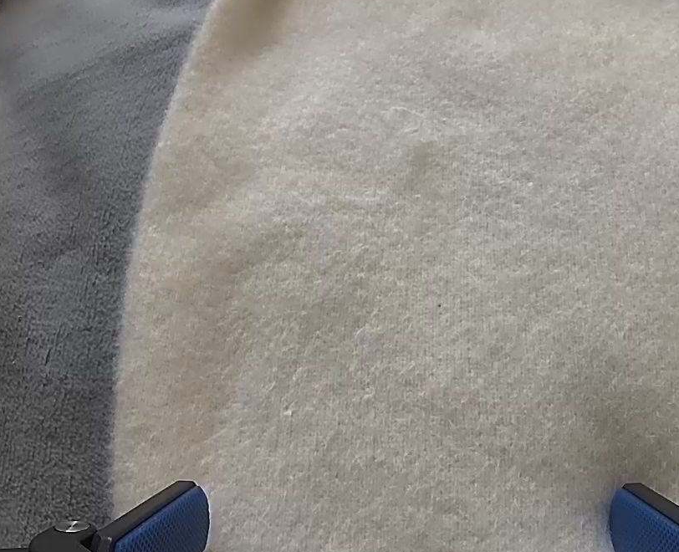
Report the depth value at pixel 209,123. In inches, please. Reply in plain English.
About 8.8 in.

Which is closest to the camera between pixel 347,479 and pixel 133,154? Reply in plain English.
That's pixel 347,479.

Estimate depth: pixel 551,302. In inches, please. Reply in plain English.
Maybe 6.4 in.

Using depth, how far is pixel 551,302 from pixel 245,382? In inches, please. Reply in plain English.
I get 3.5 in.

